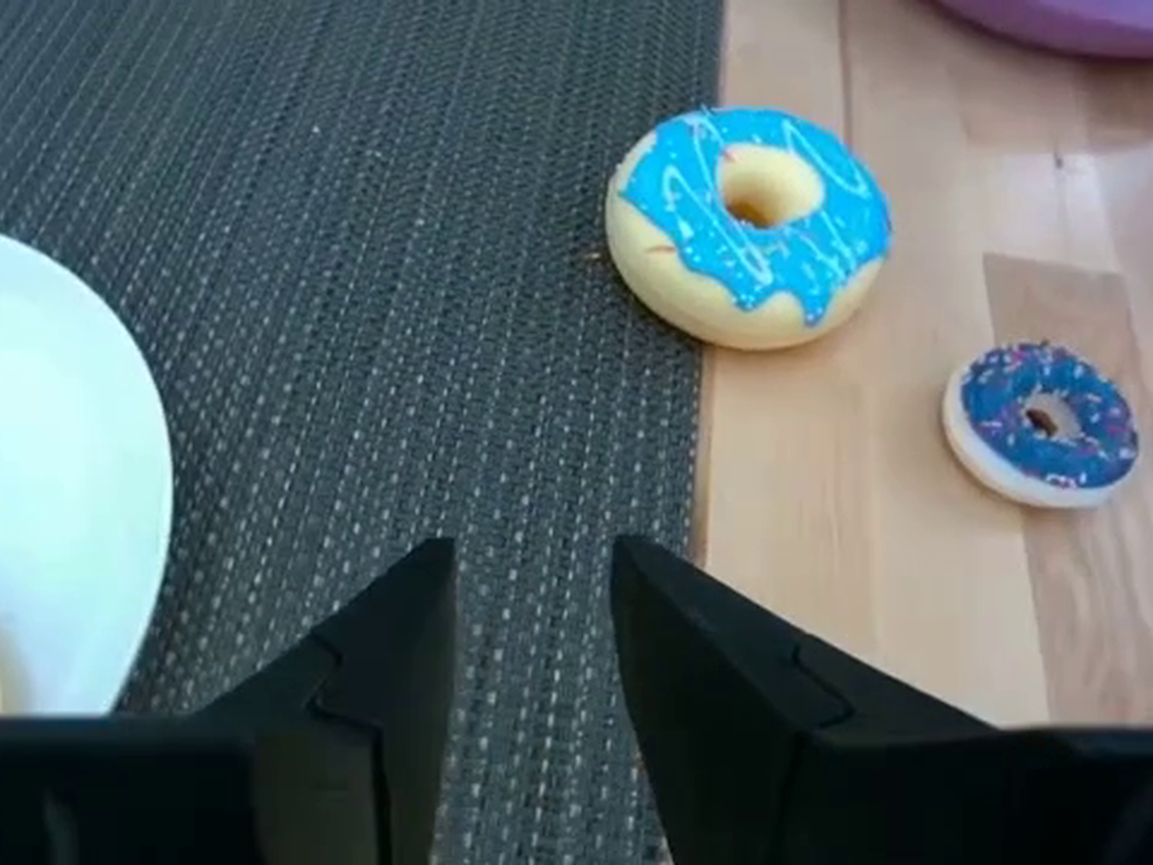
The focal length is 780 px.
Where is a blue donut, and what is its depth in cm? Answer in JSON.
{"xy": [1026, 371], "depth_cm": 21.3}
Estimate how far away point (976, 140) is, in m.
0.28
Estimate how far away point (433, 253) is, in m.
0.24
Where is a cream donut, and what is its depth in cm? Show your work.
Pixel: (748, 215)
Endpoints: (606, 228), (889, 228)
Apparent size = 889 - 606 = 283 px
True size ≈ 8.0 cm
Depth = focal length · true size / apparent size = 780 · 8.0 / 283 = 22.0 cm
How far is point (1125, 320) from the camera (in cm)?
24.1
